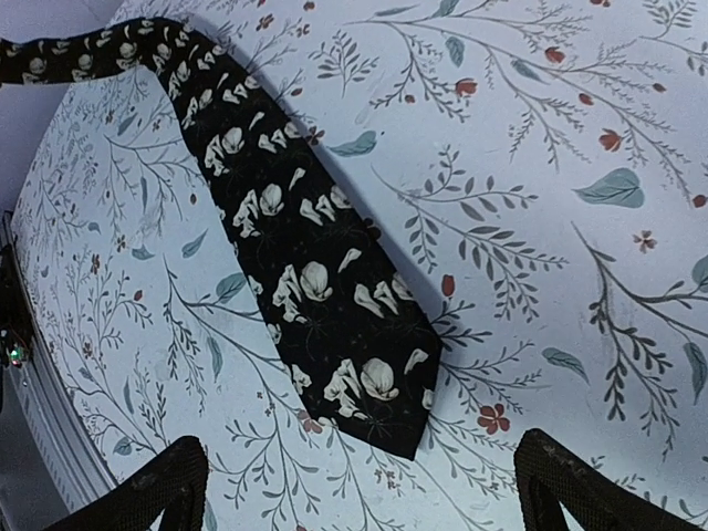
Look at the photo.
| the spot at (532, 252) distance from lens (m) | 0.151 |
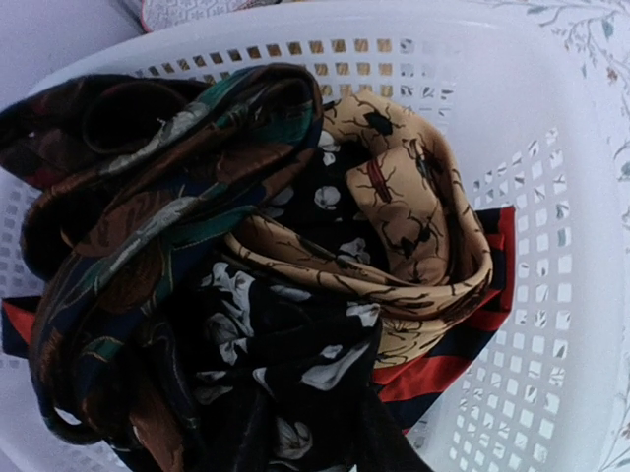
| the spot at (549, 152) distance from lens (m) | 0.108 |
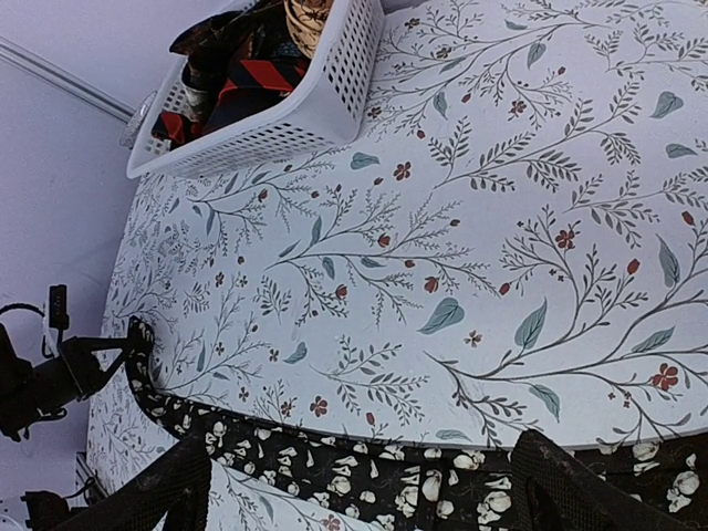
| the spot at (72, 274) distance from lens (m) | 0.611 |
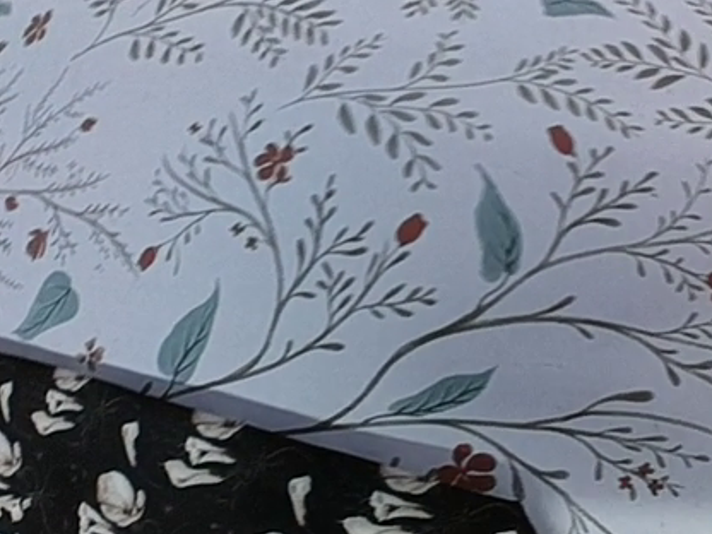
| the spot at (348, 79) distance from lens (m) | 0.175 |
